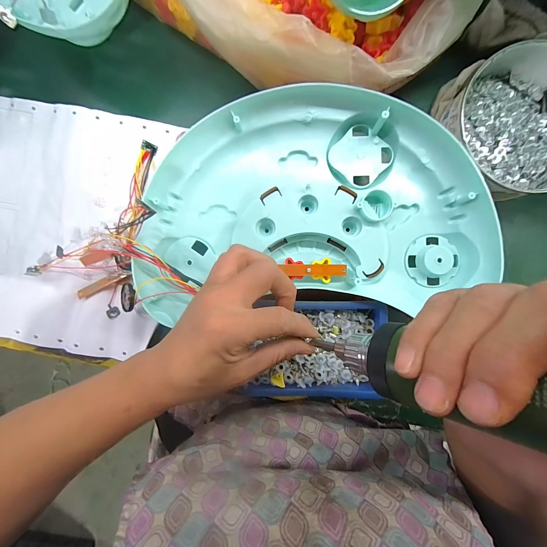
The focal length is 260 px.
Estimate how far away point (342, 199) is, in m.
0.24
